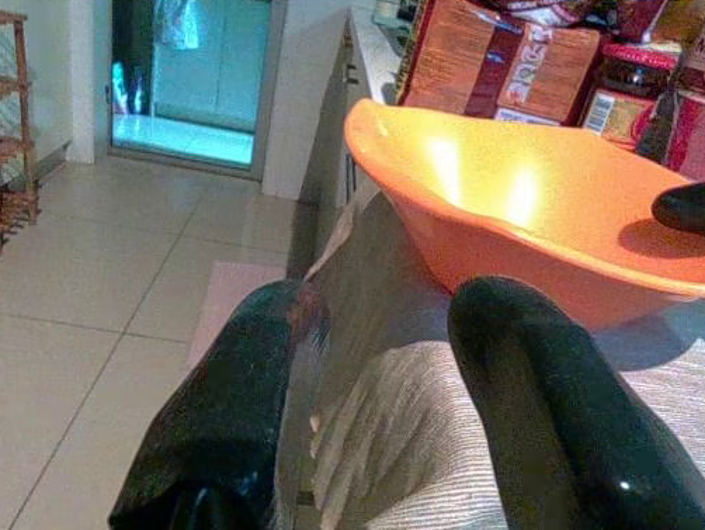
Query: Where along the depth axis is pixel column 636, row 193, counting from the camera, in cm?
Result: Around 30.5 centimetres.
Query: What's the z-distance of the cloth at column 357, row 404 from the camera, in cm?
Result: Around 25.6 centimetres.
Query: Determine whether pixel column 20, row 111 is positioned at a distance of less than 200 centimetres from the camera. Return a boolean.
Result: True
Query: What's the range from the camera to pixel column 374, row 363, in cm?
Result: Around 25.7 centimetres.
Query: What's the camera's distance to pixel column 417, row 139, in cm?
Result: Around 31.2 centimetres.
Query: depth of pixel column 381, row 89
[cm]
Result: Around 65.2 centimetres.
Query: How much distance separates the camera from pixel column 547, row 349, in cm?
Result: Around 7.3 centimetres.
